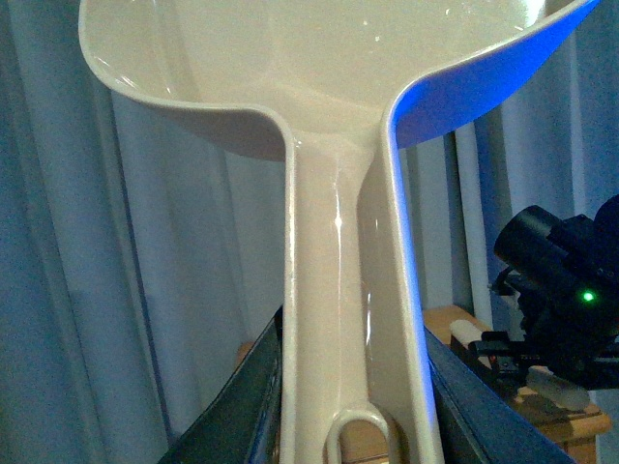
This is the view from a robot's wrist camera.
**Question:** Checking: how far is the beige plastic dustpan at pixel (329, 58) from my camera right now, in inches? Use a full sentence.
**Answer:** From where the picture was taken, the beige plastic dustpan at pixel (329, 58) is about 7.6in away.

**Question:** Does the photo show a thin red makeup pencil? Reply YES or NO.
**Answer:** NO

